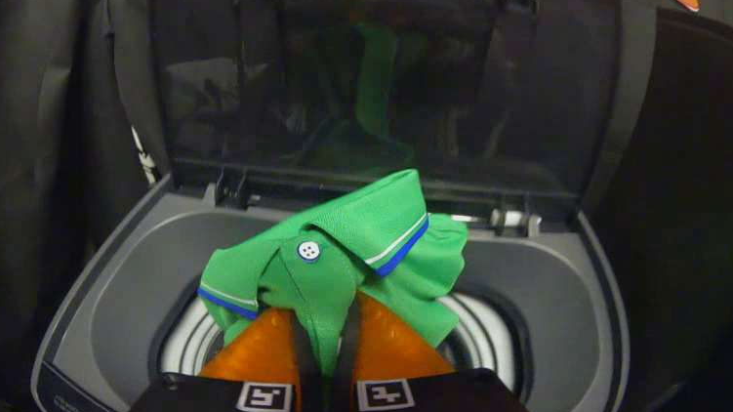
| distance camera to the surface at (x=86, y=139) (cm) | 47.1 |
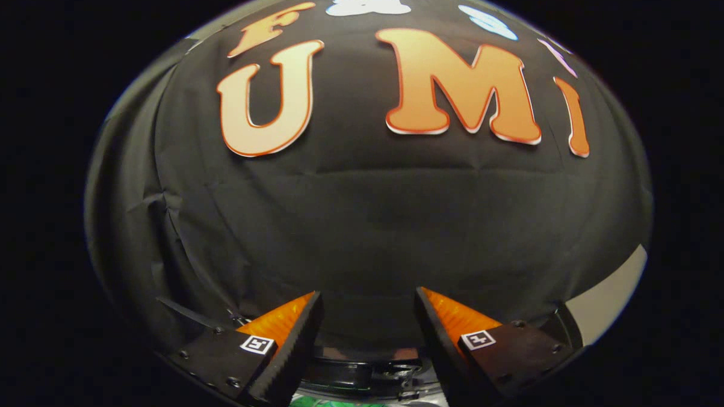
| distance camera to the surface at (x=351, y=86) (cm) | 33.0 |
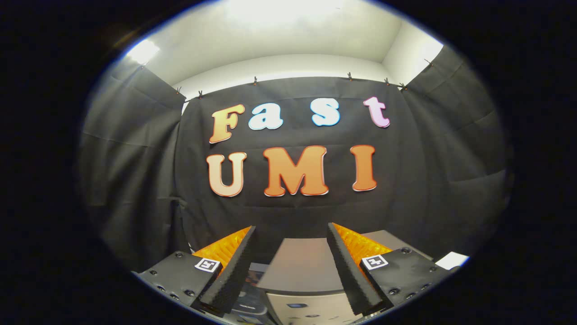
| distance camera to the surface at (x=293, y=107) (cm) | 94.5 |
